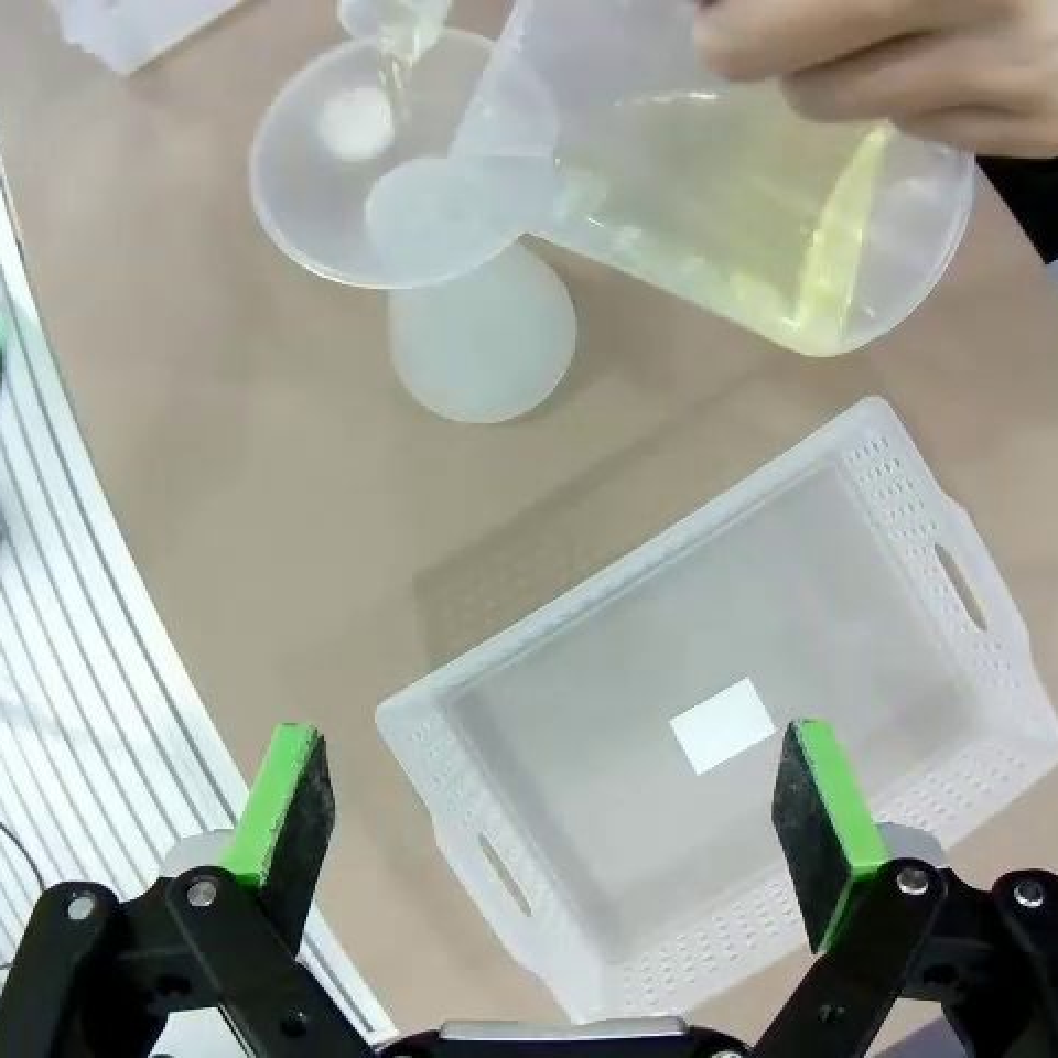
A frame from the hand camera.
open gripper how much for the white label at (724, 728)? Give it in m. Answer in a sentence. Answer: The width of the white label at (724, 728) is 0.052 m.
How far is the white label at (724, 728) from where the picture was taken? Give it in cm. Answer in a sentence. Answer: In camera coordinates, the white label at (724, 728) has a depth of 42.6 cm.
